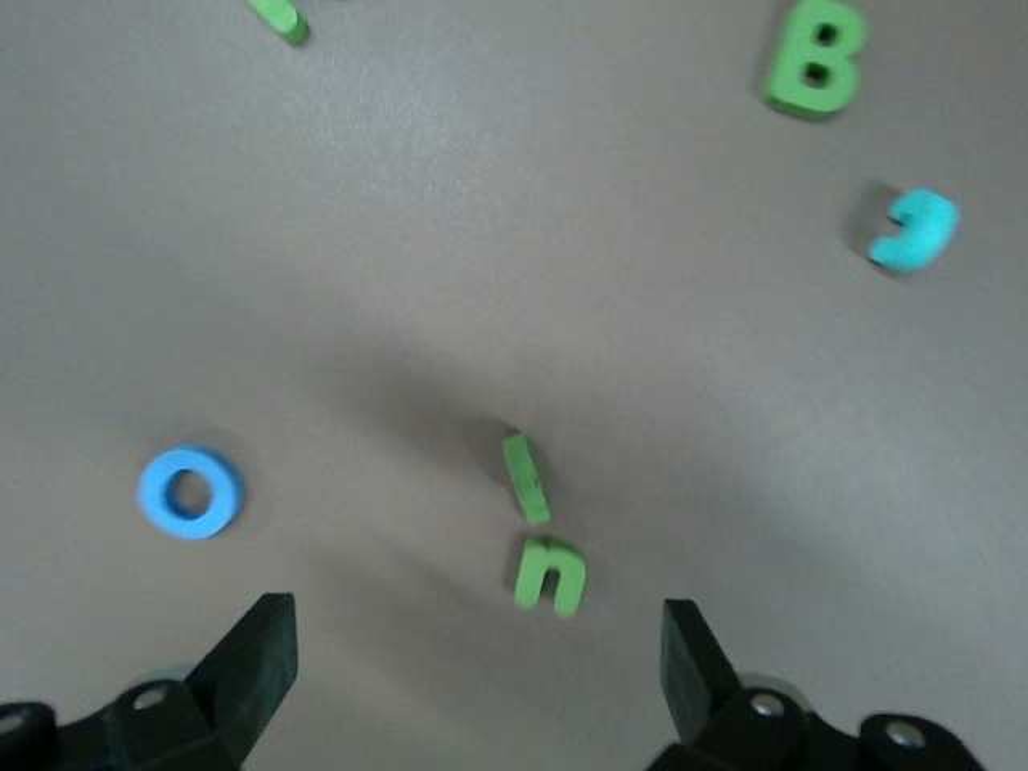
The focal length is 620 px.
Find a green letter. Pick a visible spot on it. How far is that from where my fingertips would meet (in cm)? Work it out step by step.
Where the fingertips would meet: at (479, 627), depth ≈ 16.4 cm
Green letter: at (815, 76), depth ≈ 20.5 cm
Forward = object depth − fingertip depth = 20.5 − 16.4 = 4.1 cm
Right of the fingertips ≈ 10.9 cm
Down from the fingertips ≈ -16.7 cm
Straight-line distance = √(forward² + right² + down²) = √(4.1² + 10.9² + (-16.7)²) = 20.4 cm
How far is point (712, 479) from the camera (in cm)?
23.2
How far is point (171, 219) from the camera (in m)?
0.211
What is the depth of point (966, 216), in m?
0.215
